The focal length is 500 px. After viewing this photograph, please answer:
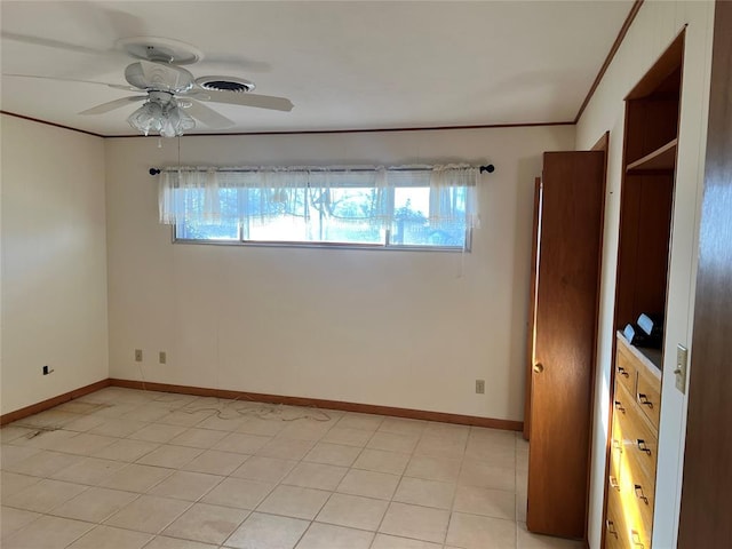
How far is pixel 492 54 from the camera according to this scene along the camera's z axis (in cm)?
232

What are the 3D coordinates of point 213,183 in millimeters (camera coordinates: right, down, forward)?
(-1319, -786, 4332)

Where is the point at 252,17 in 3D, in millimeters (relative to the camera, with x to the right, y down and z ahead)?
(-443, -1000, 1953)

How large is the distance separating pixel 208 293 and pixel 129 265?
87cm

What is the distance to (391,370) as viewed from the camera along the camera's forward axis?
4.14m

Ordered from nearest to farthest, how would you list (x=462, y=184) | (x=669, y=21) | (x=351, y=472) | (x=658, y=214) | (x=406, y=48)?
(x=669, y=21) → (x=658, y=214) → (x=406, y=48) → (x=351, y=472) → (x=462, y=184)

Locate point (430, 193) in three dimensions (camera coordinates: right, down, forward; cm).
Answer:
(50, -62, 388)

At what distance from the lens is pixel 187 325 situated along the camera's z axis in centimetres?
460

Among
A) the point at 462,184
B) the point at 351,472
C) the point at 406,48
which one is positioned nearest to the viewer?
the point at 406,48

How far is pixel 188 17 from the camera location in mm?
1946

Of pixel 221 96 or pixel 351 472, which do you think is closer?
pixel 221 96

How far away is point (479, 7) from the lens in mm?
1849

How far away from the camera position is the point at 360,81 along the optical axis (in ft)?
9.04

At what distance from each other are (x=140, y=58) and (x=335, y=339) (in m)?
2.56

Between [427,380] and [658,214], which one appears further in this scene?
[427,380]

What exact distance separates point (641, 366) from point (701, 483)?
81 cm

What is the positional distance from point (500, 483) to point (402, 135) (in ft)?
8.56

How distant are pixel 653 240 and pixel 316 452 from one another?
253cm

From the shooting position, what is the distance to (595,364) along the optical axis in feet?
7.83

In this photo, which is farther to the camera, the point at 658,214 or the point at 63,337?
the point at 63,337

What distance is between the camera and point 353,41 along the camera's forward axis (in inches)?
85.9

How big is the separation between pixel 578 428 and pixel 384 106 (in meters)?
2.23

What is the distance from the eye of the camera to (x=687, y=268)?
4.11 feet
